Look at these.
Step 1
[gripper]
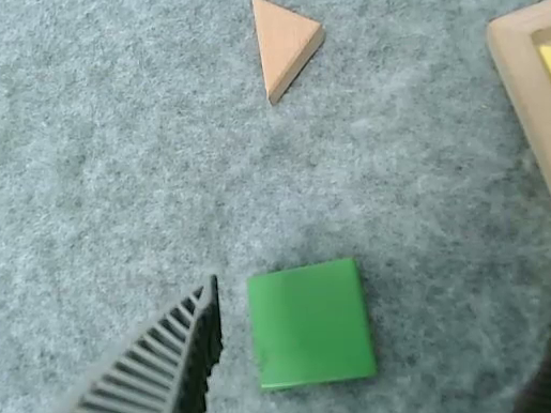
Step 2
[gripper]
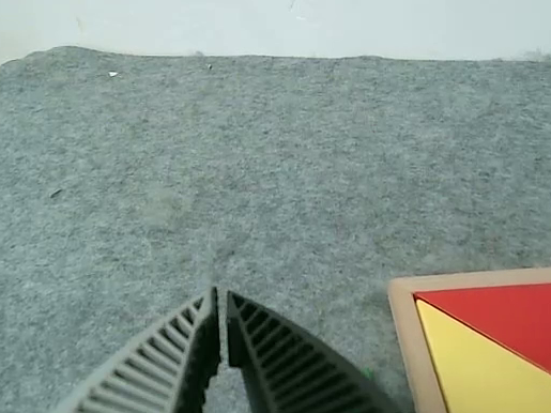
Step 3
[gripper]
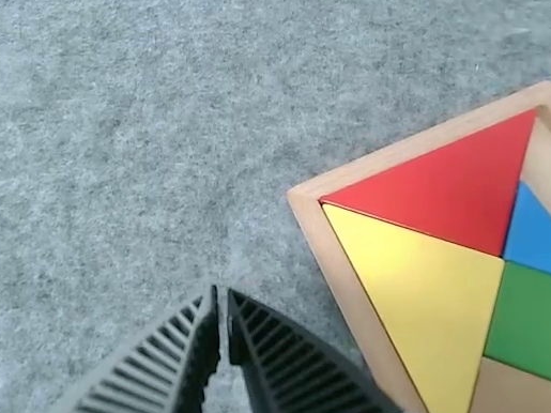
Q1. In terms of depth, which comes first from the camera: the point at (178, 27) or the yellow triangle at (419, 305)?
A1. The yellow triangle at (419, 305)

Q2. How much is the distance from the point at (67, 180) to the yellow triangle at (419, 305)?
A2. 0.165m

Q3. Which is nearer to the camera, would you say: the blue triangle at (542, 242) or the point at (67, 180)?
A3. The blue triangle at (542, 242)

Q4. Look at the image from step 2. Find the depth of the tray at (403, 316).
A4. 0.224m

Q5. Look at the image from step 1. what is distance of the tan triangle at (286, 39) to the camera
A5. 0.181m

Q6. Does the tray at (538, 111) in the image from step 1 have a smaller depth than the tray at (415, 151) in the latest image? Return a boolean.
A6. True

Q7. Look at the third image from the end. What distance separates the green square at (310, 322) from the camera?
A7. 0.144m

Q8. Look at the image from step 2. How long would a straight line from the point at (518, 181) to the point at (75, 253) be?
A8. 0.275m

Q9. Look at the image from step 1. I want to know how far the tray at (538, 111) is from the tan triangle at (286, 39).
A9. 0.089m

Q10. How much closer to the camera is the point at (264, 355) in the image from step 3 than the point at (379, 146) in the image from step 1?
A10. 0.065m

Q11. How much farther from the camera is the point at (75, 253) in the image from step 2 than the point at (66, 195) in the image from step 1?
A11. 0.098m

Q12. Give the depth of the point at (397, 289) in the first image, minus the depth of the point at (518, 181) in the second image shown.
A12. -0.149m

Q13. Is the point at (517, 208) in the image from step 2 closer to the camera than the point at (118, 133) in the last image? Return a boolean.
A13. False

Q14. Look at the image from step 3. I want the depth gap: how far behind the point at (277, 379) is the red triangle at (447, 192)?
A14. 0.104m

